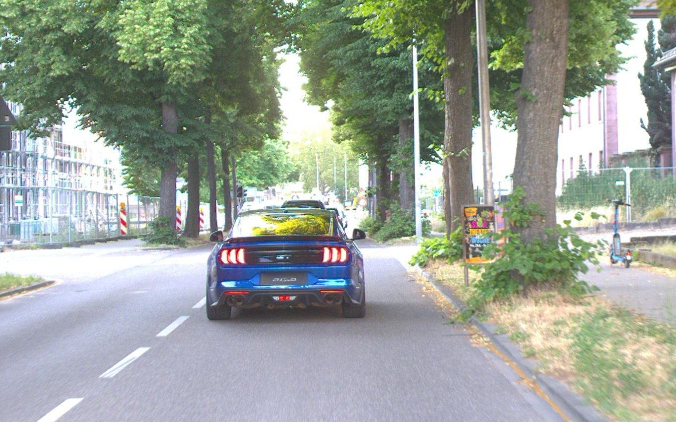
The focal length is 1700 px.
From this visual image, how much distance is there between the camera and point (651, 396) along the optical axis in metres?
12.0

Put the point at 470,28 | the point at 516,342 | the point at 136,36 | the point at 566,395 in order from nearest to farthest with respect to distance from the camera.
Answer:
the point at 566,395, the point at 516,342, the point at 470,28, the point at 136,36

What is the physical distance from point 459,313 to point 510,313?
3127 mm

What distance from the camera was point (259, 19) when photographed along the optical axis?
67.7 metres

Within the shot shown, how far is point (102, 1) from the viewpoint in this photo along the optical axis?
54805mm

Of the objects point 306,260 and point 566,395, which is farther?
point 306,260

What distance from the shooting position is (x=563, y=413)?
12118mm

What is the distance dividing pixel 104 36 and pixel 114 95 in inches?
99.9

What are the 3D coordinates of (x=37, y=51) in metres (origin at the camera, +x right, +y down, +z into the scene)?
(-10.70, -5.64, 60.69)

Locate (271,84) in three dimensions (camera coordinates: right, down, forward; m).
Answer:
(-2.97, -5.62, 75.81)

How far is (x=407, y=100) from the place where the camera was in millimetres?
54950

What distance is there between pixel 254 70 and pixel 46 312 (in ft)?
147

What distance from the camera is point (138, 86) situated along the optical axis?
2332 inches

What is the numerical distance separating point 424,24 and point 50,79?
30.8 meters

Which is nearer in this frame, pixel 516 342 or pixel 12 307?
pixel 516 342

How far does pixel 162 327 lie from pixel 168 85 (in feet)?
130

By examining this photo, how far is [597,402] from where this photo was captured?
38.6ft

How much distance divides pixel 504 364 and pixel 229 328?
5.44 m

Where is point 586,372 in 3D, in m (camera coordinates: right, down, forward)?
(1.95, 1.26, 13.35)

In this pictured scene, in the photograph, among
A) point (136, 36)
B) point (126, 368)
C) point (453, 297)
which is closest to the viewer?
point (126, 368)

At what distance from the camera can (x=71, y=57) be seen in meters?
56.9

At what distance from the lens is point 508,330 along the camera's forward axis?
18203 mm
